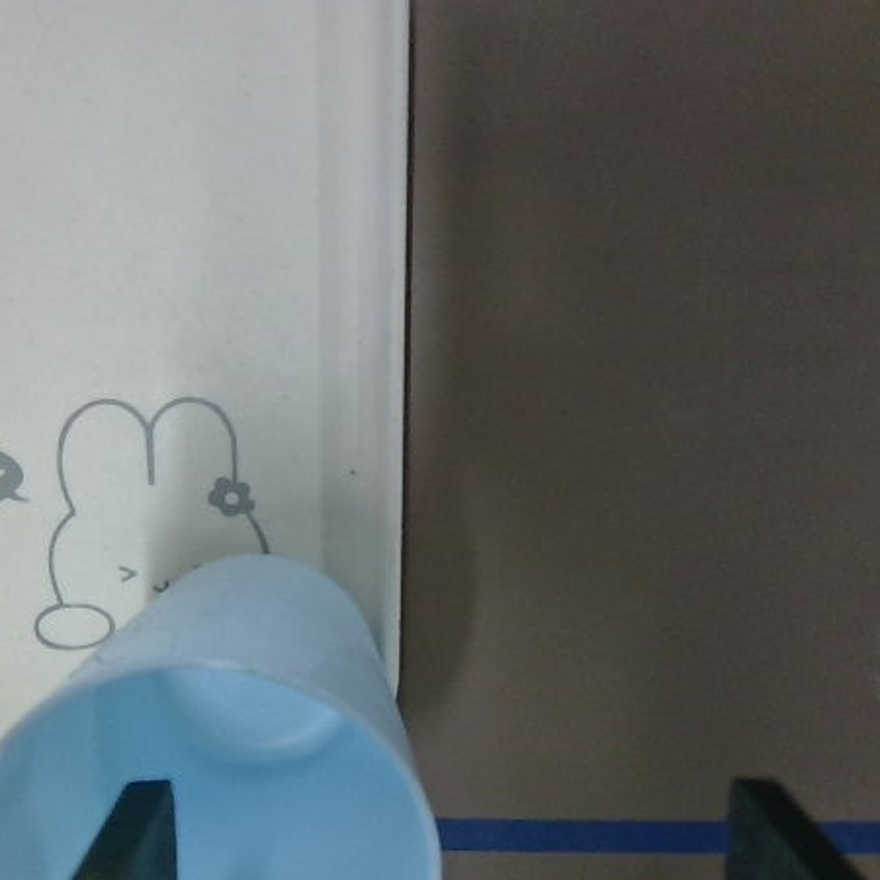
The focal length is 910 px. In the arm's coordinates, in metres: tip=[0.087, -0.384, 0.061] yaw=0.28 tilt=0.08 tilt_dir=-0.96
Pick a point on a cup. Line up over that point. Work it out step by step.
Cup: at (243, 693)
Where the gripper would land: (433, 647)
Error right in the picture: about -0.049 m
Error up in the picture: about -0.010 m
Picture right, in the arm's axes = (cos(yaw), sin(yaw)) = (cos(0.28), sin(0.28)) = (0.961, 0.276)
Picture up, in the arm's axes = (-sin(yaw), cos(yaw)) = (-0.276, 0.961)
Move = error right * picture right + error up * picture up = -0.049 * (0.961, 0.276) + (-0.010) * (-0.276, 0.961) = (-0.044, -0.023) m
New position = tip + move = (0.087, -0.384) + (-0.044, -0.023) = (0.043, -0.407) m
Length of the move = sqrt((-0.044)^2 + (-0.023)^2) = 0.050 m
Lined up before the move (within 0.02 m)? 0.050 >= 0.02, so no
